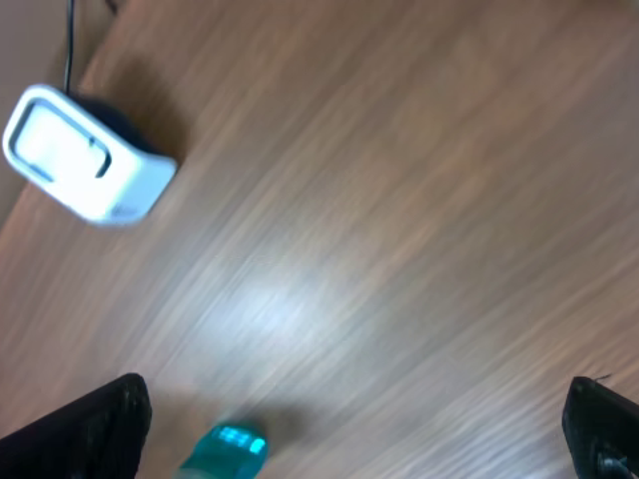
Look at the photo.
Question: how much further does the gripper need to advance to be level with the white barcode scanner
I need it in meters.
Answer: Approx. 0.317 m.

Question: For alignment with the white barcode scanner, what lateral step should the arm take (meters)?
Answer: 0.259 m left, roughly.

